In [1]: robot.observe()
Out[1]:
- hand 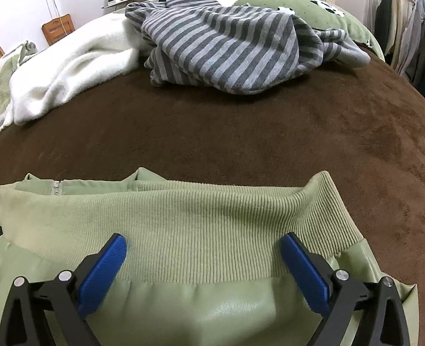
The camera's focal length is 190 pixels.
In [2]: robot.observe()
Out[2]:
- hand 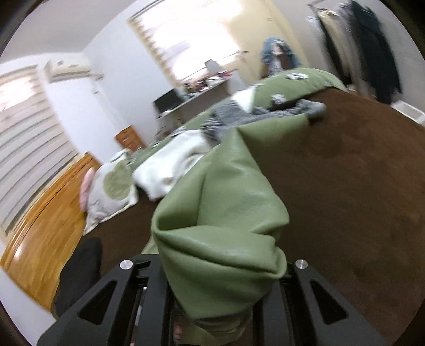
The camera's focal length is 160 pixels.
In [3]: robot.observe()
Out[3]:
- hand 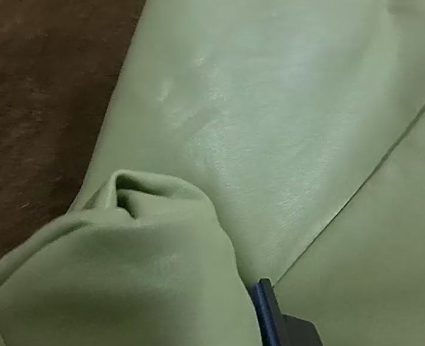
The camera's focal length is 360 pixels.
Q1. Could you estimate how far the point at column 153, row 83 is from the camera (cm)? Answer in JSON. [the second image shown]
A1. {"value_cm": 195.3}

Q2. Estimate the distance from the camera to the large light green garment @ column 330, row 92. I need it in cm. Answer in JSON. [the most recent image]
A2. {"value_cm": 15.5}

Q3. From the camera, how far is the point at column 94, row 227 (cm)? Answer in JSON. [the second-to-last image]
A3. {"value_cm": 92.2}

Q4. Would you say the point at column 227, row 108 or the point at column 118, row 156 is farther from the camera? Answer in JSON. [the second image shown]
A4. {"value": "point at column 118, row 156"}

